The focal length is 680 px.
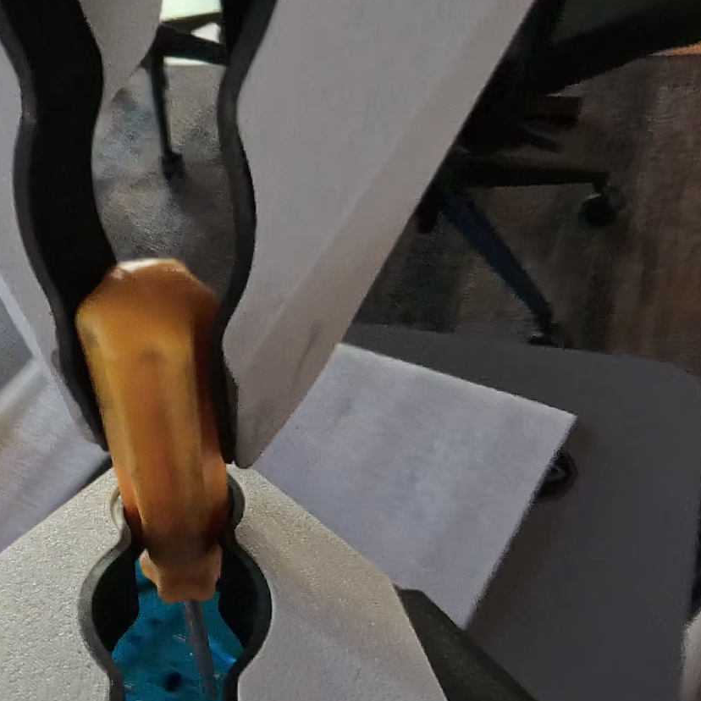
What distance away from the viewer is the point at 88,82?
8.2 cm

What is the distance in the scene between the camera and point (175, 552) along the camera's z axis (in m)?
0.108

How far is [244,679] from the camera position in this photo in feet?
0.241

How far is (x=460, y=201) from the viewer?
1.375 m

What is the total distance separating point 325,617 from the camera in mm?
86

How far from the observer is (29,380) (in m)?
0.380

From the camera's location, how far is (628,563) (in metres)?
0.297

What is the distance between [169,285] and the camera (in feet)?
0.265

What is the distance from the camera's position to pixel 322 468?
33.0 centimetres
